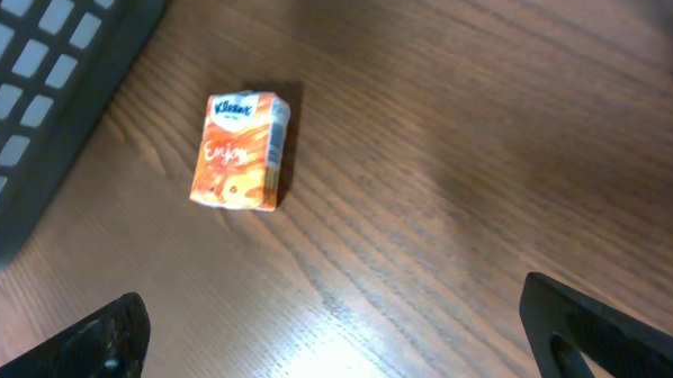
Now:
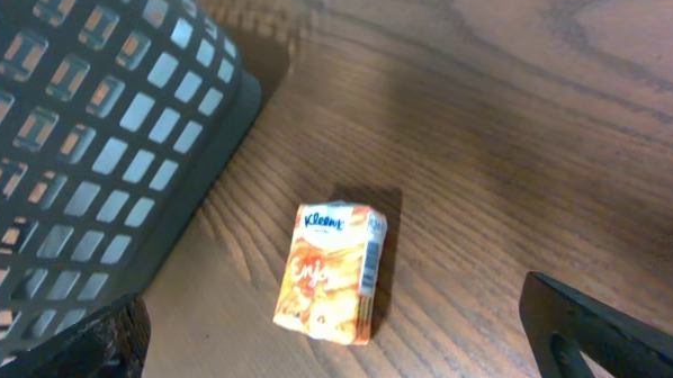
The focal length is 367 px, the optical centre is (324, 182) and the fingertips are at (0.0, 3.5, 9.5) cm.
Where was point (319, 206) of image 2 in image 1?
[228, 96]
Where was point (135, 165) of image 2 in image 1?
[26, 57]
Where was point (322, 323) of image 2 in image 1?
[234, 192]
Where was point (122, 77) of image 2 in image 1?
out of view
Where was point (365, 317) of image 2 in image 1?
[271, 186]
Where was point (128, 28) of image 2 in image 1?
out of view
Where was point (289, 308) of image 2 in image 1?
[204, 185]
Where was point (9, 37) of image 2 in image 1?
out of view
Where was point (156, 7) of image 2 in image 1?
out of view
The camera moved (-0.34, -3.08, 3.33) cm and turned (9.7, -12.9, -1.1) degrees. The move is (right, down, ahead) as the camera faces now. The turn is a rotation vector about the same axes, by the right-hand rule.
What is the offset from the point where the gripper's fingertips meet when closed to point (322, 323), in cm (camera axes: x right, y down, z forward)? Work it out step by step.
Match in image 1: (234, 192)
Lens distortion: small
Without the rotation = (234, 192) rotated by (-9.7, 12.9, 1.1) degrees = (317, 253)
Shift in y = 253 - 323 = -70 px
Pixels from centre = 253 - 182 = 71 px
Depth = (focal length * move down - pixels from centre * move ahead) / shift = (367 * (-3.08) - 71 * 3.33) / (-70) = (-1130.36 - 236.43) / (-70) = -1366.79 / (-70) = 19.5 cm
Right of the camera = (x - centre x) * depth / focal length = (322 - 324) * 19.5 / 367 = -0.1 cm
Down from the camera = (y - centre y) * depth / focal length = (323 - 182) * 19.5 / 367 = 7.5 cm
Offset = (right, down, depth) - fingertips = (-0.1, 7.5, 19.5) - (0.0, 3.5, 9.5) = (-0.1, 4.0, 10.0) cm
Is that point where the fingertips would close? no
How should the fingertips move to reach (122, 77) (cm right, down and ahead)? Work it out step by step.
Match in image 1: out of view, so can't triangulate
Depth: about 23.4 cm
Right of the camera: about -13.0 cm
Down from the camera: about -6.8 cm
Offset = (right, down, depth) - fingertips = (-13.0, -6.8, 23.4) - (0.0, 3.5, 9.5) = (-13.0, -10.3, 13.9) cm
Is that point where the fingertips would close? no
